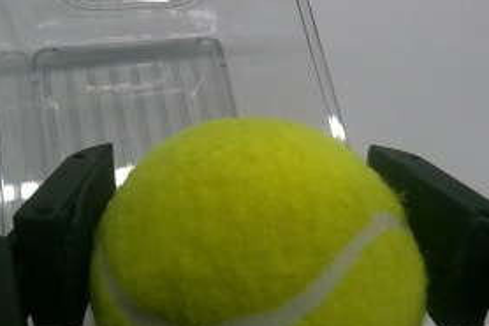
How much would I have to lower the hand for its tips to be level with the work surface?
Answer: approx. 7.4 centimeters
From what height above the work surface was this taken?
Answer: approx. 17.9 centimeters
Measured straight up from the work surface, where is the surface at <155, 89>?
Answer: approx. 0.0 centimeters
